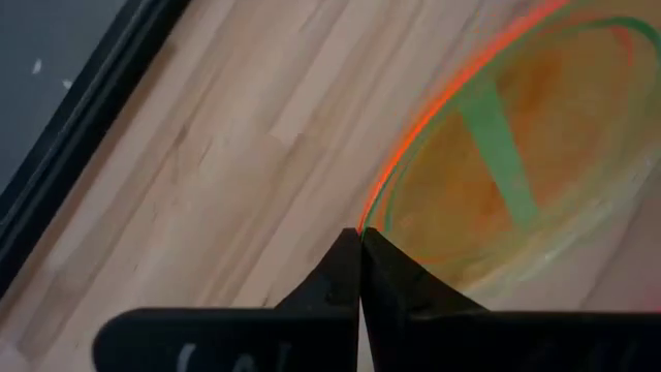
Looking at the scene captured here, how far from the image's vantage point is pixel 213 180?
274 mm

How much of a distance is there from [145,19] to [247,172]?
0.534 feet

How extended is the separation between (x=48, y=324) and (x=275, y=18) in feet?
1.05

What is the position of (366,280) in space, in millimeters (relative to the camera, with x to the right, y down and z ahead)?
(9, 23, 86)

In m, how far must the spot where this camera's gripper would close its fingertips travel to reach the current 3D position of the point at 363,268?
0.02

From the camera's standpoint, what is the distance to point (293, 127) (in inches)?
10.61

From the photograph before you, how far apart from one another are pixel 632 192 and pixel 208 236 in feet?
1.02

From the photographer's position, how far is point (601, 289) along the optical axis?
22.2 cm

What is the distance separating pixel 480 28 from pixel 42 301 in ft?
1.39

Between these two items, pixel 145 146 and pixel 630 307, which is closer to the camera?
pixel 630 307

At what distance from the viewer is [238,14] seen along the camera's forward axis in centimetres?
29.1

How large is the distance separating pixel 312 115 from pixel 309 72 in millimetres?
36

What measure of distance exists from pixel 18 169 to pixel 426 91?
0.35 meters

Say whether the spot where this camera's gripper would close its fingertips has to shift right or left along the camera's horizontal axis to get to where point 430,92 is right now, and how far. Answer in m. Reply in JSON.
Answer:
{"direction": "right", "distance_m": 0.065}

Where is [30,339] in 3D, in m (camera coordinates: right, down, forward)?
(-0.253, 0.125, 0.278)

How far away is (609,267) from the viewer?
0.731 feet

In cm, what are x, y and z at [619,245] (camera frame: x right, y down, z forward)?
(19.3, 3.7, 22.3)

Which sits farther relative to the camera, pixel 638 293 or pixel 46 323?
pixel 46 323

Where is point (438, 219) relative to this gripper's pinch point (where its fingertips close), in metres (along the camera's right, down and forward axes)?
(0.026, -0.009, 0.004)

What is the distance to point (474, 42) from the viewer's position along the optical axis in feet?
0.84

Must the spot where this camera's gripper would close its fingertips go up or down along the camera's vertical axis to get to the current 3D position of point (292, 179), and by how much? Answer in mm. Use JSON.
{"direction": "up", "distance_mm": 27}

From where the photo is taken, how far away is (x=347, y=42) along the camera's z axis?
0.27m

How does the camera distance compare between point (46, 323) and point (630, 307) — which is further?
point (46, 323)

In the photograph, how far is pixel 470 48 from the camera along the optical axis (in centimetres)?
25.7

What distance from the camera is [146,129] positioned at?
289mm
